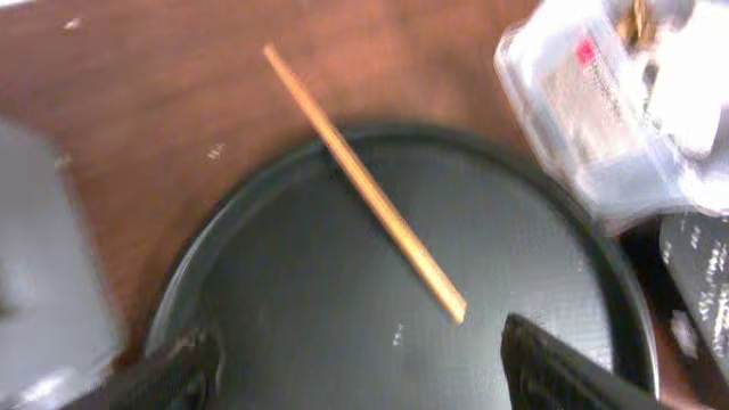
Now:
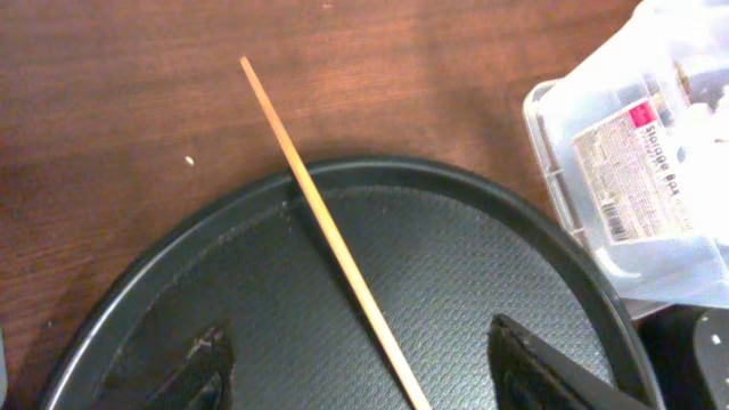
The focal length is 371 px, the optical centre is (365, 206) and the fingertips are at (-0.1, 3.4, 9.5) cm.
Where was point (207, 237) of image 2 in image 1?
[241, 211]
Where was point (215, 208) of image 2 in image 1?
[239, 189]
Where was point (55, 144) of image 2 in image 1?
[115, 155]
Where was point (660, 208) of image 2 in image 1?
[611, 134]
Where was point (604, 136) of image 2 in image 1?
[562, 74]
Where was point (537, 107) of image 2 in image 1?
[506, 55]
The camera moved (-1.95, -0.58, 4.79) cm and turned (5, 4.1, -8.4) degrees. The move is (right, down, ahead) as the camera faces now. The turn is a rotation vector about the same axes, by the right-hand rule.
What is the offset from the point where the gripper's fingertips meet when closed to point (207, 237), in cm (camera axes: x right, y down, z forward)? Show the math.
Same point in image 1: (241, 211)
Lens distortion: small
Without the rotation = (241, 211) rotated by (-5, -4.1, 8.4) degrees = (209, 223)
Disparity in y = 223 - 237 = -14 px
Pixels from centre = 223 - 206 = 17 px
Depth = (focal length * move down - pixels from centre * move ahead) / disparity = (371 * (-0.58) - 17 * 4.79) / (-14) = (-215.18 - 81.43) / (-14) = -296.61 / (-14) = 21.2 cm
Right of the camera = (x - centre x) * depth / focal length = (207 - 365) * 21.2 / 371 = -9.0 cm
Down from the camera = (y - centre y) * depth / focal length = (237 - 206) * 21.2 / 371 = 1.8 cm
From the fingertips = (right, down, depth) - fingertips = (-9.0, 1.8, 21.2) - (-0.1, 3.4, 9.5) = (-8.9, -1.6, 11.7) cm
Between the fingers? no
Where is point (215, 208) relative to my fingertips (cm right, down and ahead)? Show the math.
Same point in image 1: (239, 189)
Lens distortion: small
Without the rotation = (239, 189) rotated by (-5, -4.1, 8.4) degrees = (211, 201)
Disparity in y = 201 - 208 = -7 px, too small to triangulate
Estimated depth: about 20.7 cm
Right of the camera = (x - centre x) * depth / focal length = (215 - 365) * 20.7 / 371 = -8.4 cm
Down from the camera = (y - centre y) * depth / focal length = (208 - 206) * 20.7 / 371 = 0.1 cm
From the fingertips = (right, down, depth) - fingertips = (-8.4, 0.1, 20.7) - (-0.1, 3.4, 9.5) = (-8.3, -3.3, 11.2) cm
Between the fingers? no
